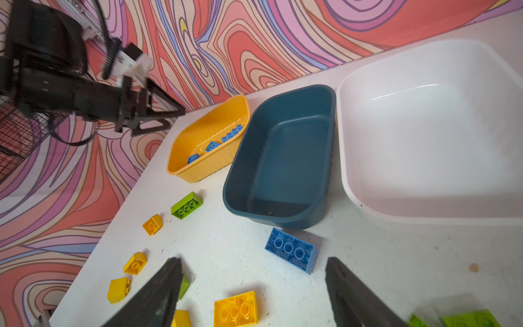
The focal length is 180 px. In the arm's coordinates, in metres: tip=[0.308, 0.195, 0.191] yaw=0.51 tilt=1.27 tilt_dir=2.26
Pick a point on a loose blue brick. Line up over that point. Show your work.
Loose blue brick: pixel (291, 251)
Going straight down, the gripper lands at: (326, 309)
Gap right in the picture ~ -0.024 m
Gap up in the picture ~ 0.057 m
Picture right, in the arm's axes = (cos(yaw), sin(yaw)) = (cos(0.51), sin(0.51)) = (0.873, 0.488)
Picture up, in the arm's axes = (-sin(yaw), cos(yaw)) = (-0.488, 0.873)
Move = gap right * picture right + gap up * picture up = -0.024 * (0.873, 0.488) + 0.057 * (-0.488, 0.873) = (-0.049, 0.038) m
Goal = tip + move = (0.308, 0.195) + (-0.049, 0.038) = (0.259, 0.233) m
Distance to move = sqrt((-0.049)**2 + 0.038**2) = 0.062 m
Lined up to begin with (within 0.02 m)? 0.062 >= 0.02, so no
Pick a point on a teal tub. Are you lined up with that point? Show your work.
Teal tub: pixel (240, 169)
Going straight down, the gripper lands at: (326, 309)
Gap right in the picture ~ -0.089 m
Gap up in the picture ~ 0.194 m
Picture right, in the arm's axes = (cos(yaw), sin(yaw)) = (cos(0.51), sin(0.51)) = (0.873, 0.488)
Picture up, in the arm's axes = (-sin(yaw), cos(yaw)) = (-0.488, 0.873)
Move = gap right * picture right + gap up * picture up = -0.089 * (0.873, 0.488) + 0.194 * (-0.488, 0.873) = (-0.172, 0.126) m
Goal = tip + move = (0.308, 0.195) + (-0.172, 0.126) = (0.136, 0.321) m
Distance to move = sqrt((-0.172)**2 + 0.126**2) = 0.213 m
Lined up (within 0.02 m)? 0.213 >= 0.02, so no
